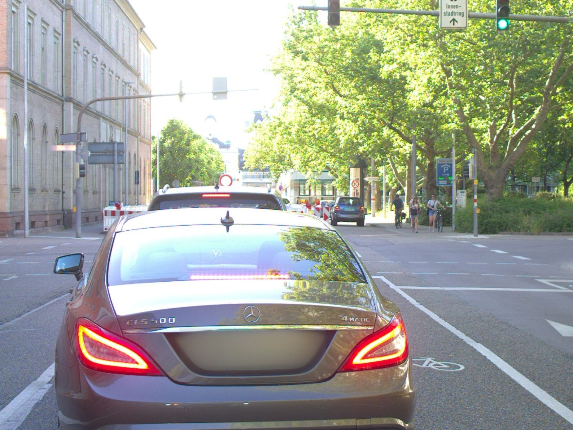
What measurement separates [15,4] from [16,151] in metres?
5.24

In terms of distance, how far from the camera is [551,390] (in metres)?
10.0

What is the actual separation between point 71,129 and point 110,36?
38.5 ft

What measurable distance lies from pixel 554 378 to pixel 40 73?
41279 mm

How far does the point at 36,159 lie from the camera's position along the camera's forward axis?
44.6 metres

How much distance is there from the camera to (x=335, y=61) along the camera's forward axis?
72128 mm

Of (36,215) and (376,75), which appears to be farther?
(376,75)

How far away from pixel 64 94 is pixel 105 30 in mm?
11486

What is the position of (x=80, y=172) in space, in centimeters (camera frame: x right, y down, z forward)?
(-946, -192, 5668)

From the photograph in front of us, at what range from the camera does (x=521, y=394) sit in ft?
31.6

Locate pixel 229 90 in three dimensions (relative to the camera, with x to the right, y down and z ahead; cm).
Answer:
(-219, -479, 4785)

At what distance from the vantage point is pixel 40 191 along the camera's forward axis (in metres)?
44.7

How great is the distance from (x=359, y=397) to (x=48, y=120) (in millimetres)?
45736

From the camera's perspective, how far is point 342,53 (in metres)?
70.7

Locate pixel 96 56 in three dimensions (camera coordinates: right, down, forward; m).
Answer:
(-9.58, -7.94, 62.42)

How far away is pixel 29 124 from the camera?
46.7 meters

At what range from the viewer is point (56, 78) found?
2074 inches

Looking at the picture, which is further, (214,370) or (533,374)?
(533,374)

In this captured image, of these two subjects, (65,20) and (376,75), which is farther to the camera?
(376,75)

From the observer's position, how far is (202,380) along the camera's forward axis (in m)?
5.67

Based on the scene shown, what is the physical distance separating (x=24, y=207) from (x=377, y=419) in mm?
41125

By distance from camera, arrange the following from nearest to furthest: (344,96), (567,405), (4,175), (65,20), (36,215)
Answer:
(567,405) < (4,175) < (36,215) < (65,20) < (344,96)

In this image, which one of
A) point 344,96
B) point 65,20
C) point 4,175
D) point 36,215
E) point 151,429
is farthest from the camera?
point 344,96
